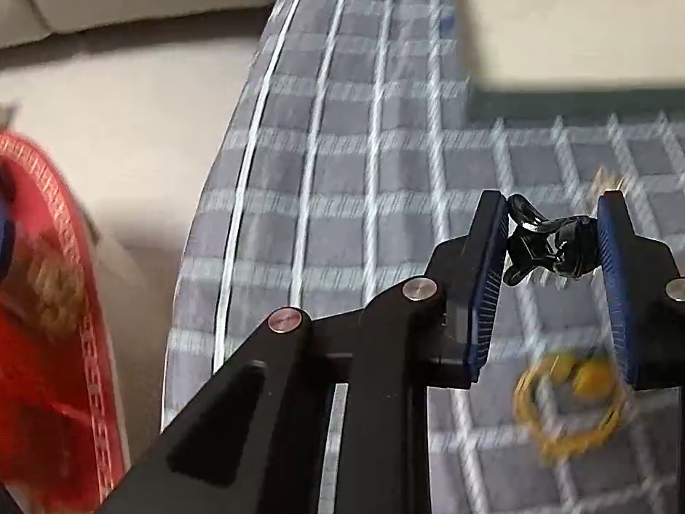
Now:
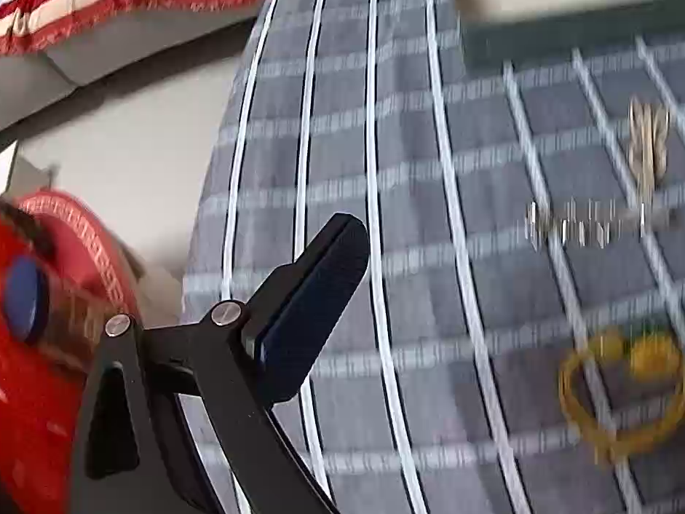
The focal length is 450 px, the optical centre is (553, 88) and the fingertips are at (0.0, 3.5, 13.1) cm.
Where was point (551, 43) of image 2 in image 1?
[539, 108]
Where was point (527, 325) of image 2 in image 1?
[494, 341]
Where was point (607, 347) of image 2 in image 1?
[557, 367]
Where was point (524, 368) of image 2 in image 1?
[488, 376]
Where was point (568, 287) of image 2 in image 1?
[530, 315]
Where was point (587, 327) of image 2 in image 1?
[543, 348]
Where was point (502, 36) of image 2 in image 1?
[501, 99]
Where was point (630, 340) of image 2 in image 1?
[577, 363]
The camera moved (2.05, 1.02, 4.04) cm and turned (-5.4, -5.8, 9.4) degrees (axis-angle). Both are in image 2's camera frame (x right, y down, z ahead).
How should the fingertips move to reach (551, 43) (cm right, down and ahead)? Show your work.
In image 1: (539, 108)
Lens distortion: small
Corrected for the turn = (539, 108) rotated by (5.4, 5.8, -9.4) degrees = (584, 64)
Shift in x = 584 - 551 = 33 px
Pixels from centre = 584 - 553 = 31 px
Depth = (focal length × move right - pixels from centre × move ahead) / shift = (450 × 2.05 - 31 × 4.04) / 33 = (922.5 - 125.24) / 33 = 797.26 / 33 = 24.2 cm
Right of the camera = (x - centre x) × depth / focal length = (551 - 553) × 24.2 / 450 = -0.1 cm
Down from the camera = (y - centre y) × depth / focal length = (43 - 88) × 24.2 / 450 = -2.4 cm
Offset = (right, down, depth) - fingertips = (-0.1, -2.4, 24.2) - (0.0, 3.5, 13.1) = (-0.1, -5.9, 11.1) cm
Between the fingers? no
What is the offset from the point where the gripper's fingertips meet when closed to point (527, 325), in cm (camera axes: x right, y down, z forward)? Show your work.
In image 1: (494, 341)
Lens distortion: large, but it mostly cancels out here
Corrected for the turn = (494, 341) rotated by (5.4, 5.8, -9.4) degrees = (578, 289)
Shift in x = 578 - 527 = 51 px
Pixels from centre = 578 - 553 = 25 px
Depth = (focal length × move right - pixels from centre × move ahead) / shift = (450 × 2.05 - 25 × 4.04) / 51 = (922.5 - 101) / 51 = 821.5 / 51 = 16.1 cm
Right of the camera ≈ -1.0 cm
Down from the camera ≈ 9.4 cm
Offset = (right, down, depth) - fingertips = (-1.0, 9.4, 16.1) - (0.0, 3.5, 13.1) = (-1.0, 5.9, 3.0) cm
Between the fingers? no
